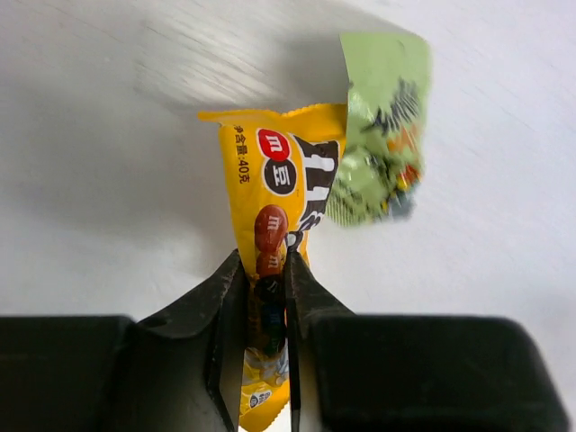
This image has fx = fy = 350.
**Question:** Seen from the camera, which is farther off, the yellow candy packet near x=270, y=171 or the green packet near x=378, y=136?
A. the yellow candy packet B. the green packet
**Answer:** B

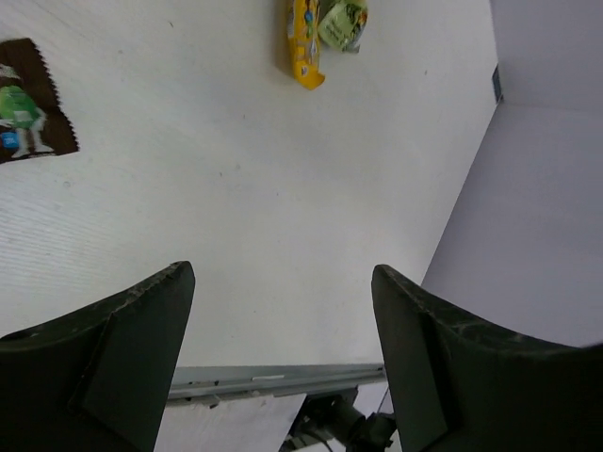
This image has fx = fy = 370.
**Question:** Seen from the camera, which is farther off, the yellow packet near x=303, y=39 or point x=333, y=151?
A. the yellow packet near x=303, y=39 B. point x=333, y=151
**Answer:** B

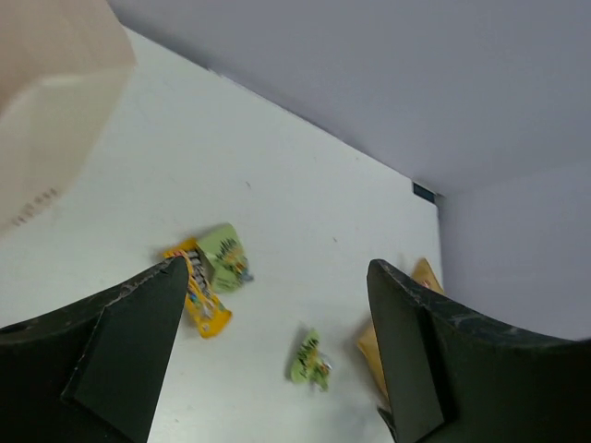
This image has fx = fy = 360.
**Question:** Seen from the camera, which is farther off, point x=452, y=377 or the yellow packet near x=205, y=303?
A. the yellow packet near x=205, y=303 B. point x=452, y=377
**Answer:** A

